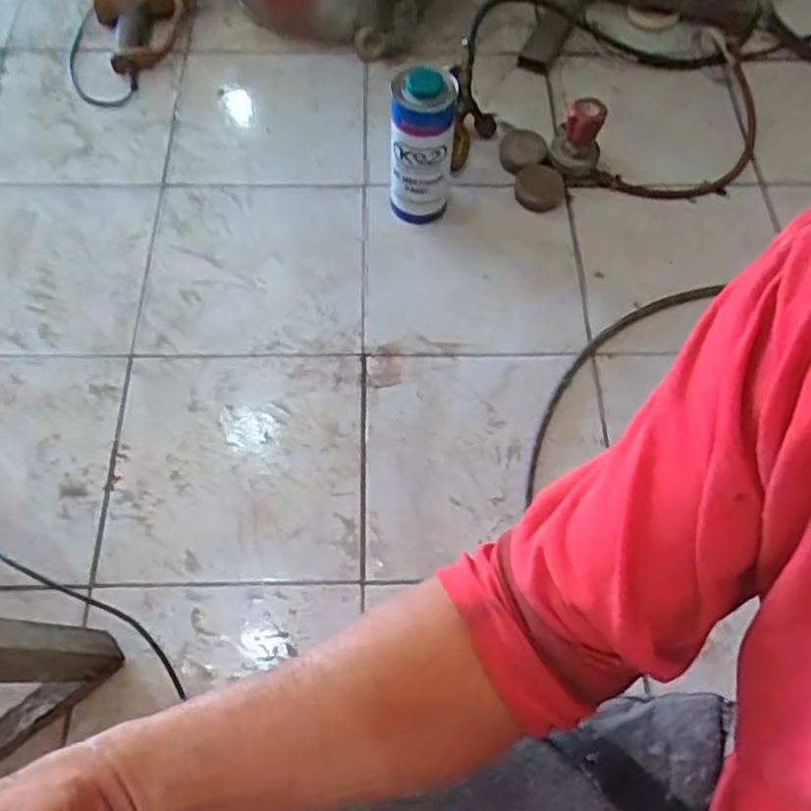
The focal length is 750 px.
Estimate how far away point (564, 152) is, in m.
1.065
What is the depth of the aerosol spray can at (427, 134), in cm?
104.2
